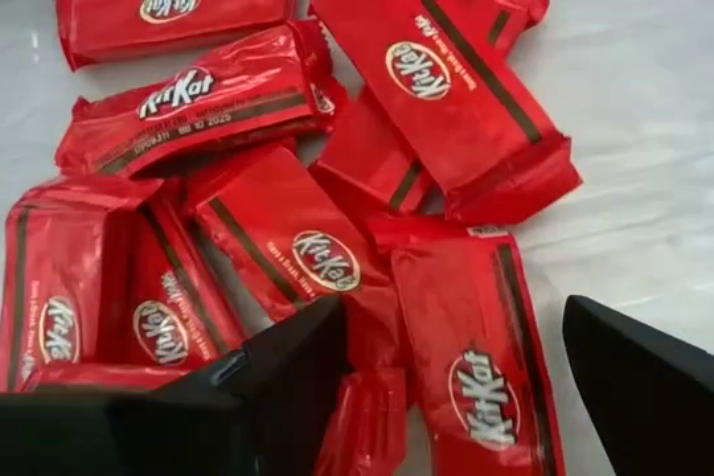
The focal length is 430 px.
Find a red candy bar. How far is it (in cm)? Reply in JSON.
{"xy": [259, 91], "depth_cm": 11.1}
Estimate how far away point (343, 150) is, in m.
0.11
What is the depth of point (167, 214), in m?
0.11
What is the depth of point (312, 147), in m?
0.12
